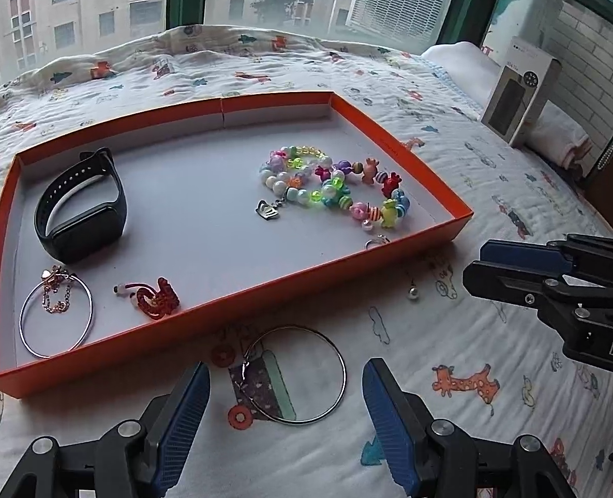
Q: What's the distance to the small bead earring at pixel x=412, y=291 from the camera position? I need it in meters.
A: 0.181
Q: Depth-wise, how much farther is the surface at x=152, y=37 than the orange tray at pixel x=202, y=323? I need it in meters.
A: 0.210
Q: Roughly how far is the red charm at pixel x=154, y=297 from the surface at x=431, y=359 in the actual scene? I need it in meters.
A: 0.149
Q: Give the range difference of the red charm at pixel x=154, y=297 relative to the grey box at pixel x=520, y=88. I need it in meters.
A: -0.219
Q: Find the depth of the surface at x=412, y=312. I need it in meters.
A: 0.175
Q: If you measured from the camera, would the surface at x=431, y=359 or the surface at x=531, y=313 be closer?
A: surface at x=431, y=359
